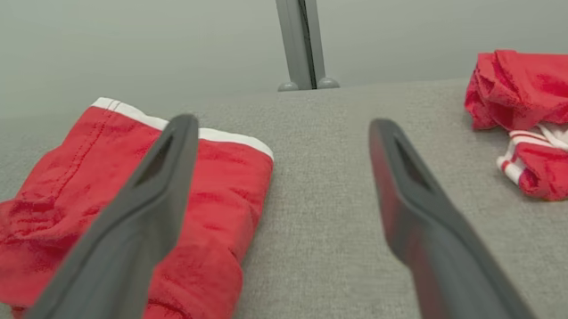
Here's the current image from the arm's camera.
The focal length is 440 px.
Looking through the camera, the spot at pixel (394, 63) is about 0.743 metres away.
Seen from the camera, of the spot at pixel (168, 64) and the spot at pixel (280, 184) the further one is the spot at pixel (168, 64).
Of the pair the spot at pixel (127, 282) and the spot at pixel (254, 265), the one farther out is the spot at pixel (254, 265).
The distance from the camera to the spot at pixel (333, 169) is 0.331 metres.
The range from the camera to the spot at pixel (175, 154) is 0.093 metres.
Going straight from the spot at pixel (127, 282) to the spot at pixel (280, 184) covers 0.256 metres.
